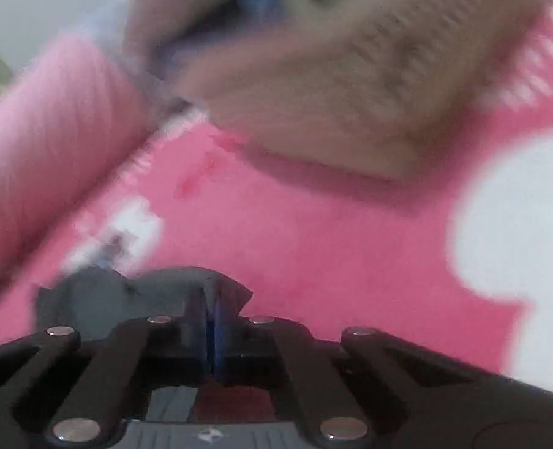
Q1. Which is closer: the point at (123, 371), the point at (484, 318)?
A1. point at (123, 371)

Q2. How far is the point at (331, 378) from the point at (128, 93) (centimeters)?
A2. 76.7

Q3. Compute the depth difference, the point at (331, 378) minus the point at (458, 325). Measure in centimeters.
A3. -10.3

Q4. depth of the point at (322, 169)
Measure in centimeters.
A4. 36.2

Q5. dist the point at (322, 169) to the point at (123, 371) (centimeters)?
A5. 30.4

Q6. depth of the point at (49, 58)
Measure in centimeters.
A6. 70.2

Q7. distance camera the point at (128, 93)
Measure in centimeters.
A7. 74.6

